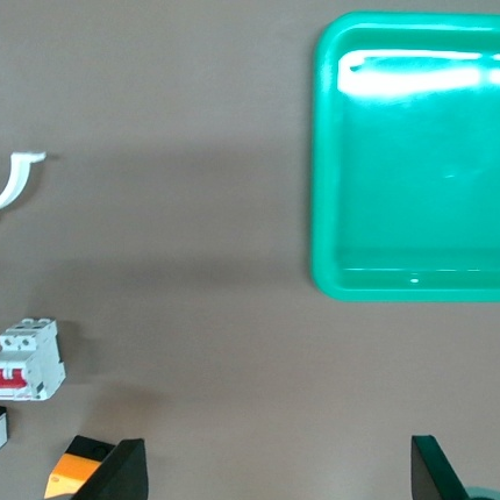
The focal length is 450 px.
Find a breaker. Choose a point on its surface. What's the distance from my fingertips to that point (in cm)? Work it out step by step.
Where the fingertips would meet: at (278, 444), depth ≈ 16.4 cm
Breaker: at (28, 371), depth ≈ 44.1 cm
Forward = object depth - fingertip depth = 44.1 - 16.4 = 27.7 cm
Right of the fingertips ≈ -26.6 cm
Down from the fingertips ≈ 3.0 cm
Straight-line distance = √(forward² + right² + down²) = √(27.7² + (-26.6)² + 3.0²) = 38.5 cm
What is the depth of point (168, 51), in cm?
40.4
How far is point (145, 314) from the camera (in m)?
0.493
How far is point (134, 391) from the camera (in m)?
0.526
